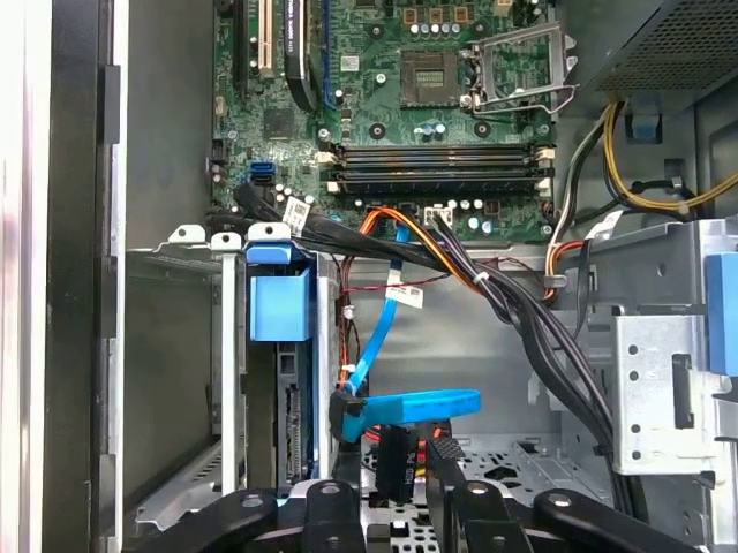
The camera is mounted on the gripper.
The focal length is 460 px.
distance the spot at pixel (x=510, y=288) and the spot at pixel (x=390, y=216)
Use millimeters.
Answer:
87
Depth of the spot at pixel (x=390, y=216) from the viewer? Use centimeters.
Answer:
29.2
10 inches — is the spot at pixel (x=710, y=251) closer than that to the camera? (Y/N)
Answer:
Y
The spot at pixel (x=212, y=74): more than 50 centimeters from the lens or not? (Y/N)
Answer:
N
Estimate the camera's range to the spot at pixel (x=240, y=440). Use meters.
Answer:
0.191
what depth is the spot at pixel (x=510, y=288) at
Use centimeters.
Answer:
26.1
